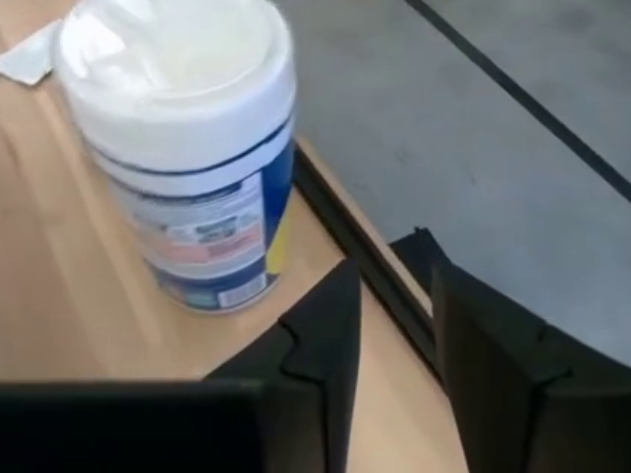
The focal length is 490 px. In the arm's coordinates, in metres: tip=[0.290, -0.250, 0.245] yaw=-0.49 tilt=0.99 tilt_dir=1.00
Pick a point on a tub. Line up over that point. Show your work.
Tub: pixel (186, 144)
Spot straight below the gripper: (323, 457)
Gap right in the picture ≈ -0.074 m
Gap up in the picture ≈ 0.088 m
Picture right, in the arm's axes = (cos(yaw), sin(yaw)) = (cos(-0.49), sin(-0.49)) = (0.882, -0.471)
Picture up, in the arm's axes = (-sin(yaw), cos(yaw)) = (0.471, 0.882)
Move = gap right × picture right + gap up × picture up = -0.074 × (0.882, -0.471) + 0.088 × (0.471, 0.882) = (-0.024, 0.112) m
Target = tip + move = (0.290, -0.250) + (-0.024, 0.112) = (0.266, -0.138) m
Distance to move = √((-0.024)² + 0.112²) = 0.115 m
Lined up to begin with (within 0.02 m)? 0.115 ≥ 0.02, so no
